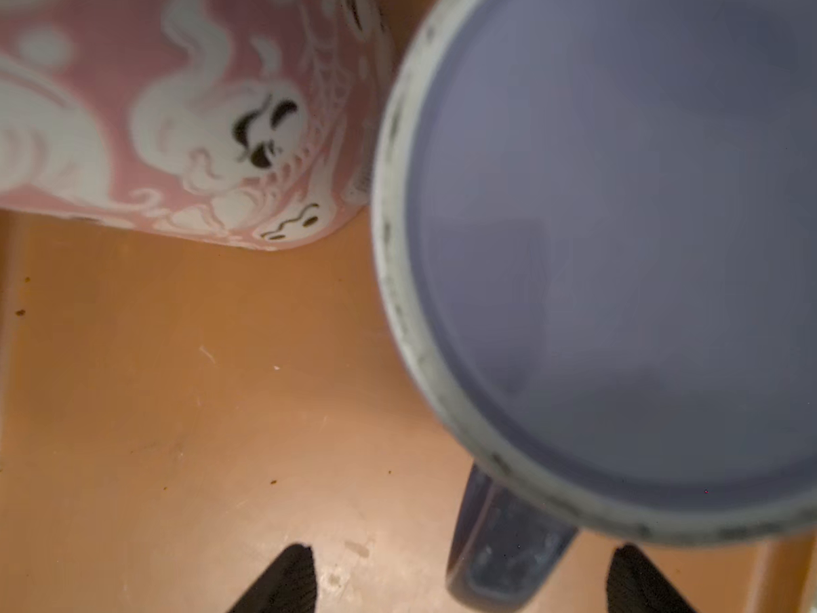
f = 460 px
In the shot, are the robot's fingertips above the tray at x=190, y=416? No.
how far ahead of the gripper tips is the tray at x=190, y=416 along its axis 6.0 centimetres.
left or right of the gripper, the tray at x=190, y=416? Left, no doubt.
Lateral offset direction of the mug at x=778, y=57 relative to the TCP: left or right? Going by the photo, right.
